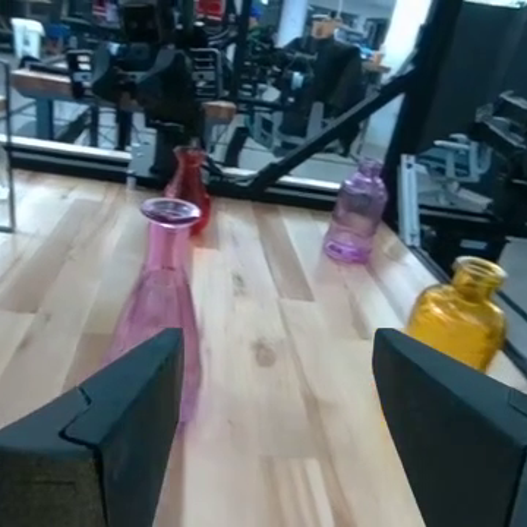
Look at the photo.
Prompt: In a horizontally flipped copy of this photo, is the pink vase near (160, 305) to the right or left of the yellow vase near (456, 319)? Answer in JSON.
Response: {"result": "right"}

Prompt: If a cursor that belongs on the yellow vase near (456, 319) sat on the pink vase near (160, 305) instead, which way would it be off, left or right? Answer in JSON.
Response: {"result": "left"}

